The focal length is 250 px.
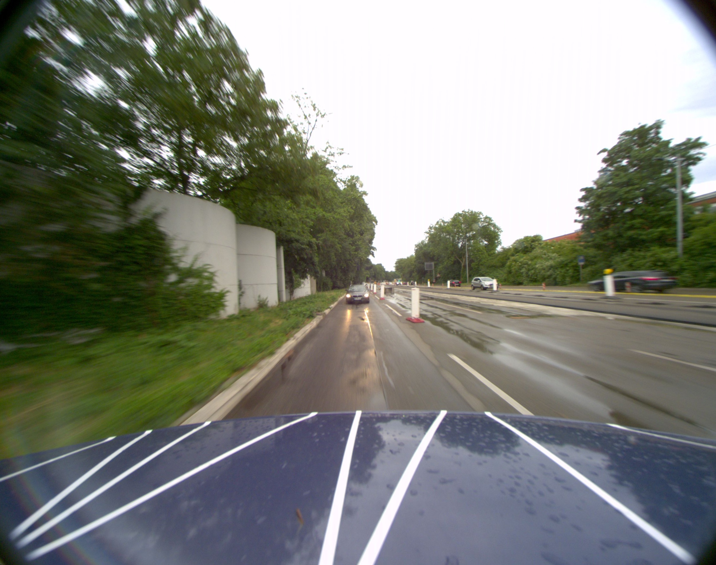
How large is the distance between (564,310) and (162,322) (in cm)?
1535

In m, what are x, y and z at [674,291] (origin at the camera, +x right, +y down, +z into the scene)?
(19.08, 0.40, 15.20)

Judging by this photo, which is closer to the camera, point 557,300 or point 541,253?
point 557,300

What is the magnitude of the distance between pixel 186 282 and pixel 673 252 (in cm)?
3102

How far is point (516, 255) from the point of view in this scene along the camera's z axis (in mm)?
40142

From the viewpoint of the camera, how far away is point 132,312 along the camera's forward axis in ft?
24.0

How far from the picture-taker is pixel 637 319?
8.31 m

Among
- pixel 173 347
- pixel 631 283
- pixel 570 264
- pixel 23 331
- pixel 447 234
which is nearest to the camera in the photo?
pixel 173 347

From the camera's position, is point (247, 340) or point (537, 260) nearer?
point (247, 340)

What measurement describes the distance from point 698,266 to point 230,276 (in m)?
29.1

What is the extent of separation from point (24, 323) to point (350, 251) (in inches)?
1856

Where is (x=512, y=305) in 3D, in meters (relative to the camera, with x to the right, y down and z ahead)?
(8.42, 1.10, 13.84)

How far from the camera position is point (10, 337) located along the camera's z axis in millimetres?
5661

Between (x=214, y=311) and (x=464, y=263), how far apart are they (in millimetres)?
60848

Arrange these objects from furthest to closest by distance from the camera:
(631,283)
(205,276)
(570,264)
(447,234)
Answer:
(447,234)
(570,264)
(631,283)
(205,276)

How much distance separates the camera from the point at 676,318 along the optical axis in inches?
312

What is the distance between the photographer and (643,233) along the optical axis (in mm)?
20888

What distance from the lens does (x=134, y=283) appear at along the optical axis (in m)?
7.31

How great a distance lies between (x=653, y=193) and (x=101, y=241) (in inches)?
1399

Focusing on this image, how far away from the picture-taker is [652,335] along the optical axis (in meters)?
6.27

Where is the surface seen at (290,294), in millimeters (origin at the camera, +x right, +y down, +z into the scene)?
(-5877, 770, 21451)

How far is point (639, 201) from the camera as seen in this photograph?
74.5ft

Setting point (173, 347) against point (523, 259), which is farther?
point (523, 259)
